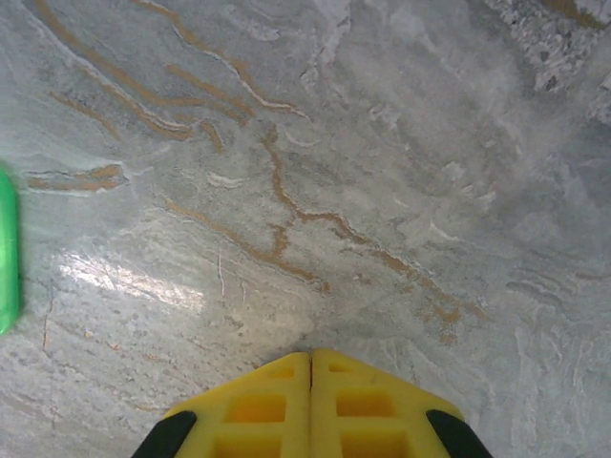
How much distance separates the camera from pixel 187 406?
67mm

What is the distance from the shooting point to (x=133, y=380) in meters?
0.105

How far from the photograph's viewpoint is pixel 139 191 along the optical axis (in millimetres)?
93

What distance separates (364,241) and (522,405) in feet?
0.231

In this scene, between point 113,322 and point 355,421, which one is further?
point 113,322

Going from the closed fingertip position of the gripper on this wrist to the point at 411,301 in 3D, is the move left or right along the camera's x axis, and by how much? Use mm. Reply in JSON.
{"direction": "right", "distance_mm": 28}

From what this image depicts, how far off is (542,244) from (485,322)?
0.026 metres

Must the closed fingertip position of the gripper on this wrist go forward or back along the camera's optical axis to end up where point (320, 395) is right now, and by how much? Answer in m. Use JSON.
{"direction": "back", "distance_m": 0.024}

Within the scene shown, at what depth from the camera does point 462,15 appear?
0.282 feet

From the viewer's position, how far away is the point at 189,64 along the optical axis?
8.7cm

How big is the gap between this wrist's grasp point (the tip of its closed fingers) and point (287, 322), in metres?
0.015

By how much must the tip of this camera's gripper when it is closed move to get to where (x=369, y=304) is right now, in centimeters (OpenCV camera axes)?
(1.6, -1.5, 0.8)

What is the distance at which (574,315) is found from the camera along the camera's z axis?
104mm

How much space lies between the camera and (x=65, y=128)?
0.293ft

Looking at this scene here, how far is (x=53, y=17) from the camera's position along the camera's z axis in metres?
0.084

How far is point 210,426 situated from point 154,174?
60 millimetres

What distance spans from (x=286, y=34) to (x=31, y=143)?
0.221 ft

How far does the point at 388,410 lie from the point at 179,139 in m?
0.076

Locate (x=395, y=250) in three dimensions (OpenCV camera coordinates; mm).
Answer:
(23, 6, 98)

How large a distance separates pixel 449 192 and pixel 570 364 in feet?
0.211

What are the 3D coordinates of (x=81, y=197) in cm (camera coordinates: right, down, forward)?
(-5.7, -0.8, 9.3)

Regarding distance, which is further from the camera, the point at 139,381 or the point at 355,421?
the point at 139,381

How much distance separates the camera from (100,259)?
0.317 ft

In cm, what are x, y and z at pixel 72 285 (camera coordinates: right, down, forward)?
(-6.2, 1.5, 9.8)
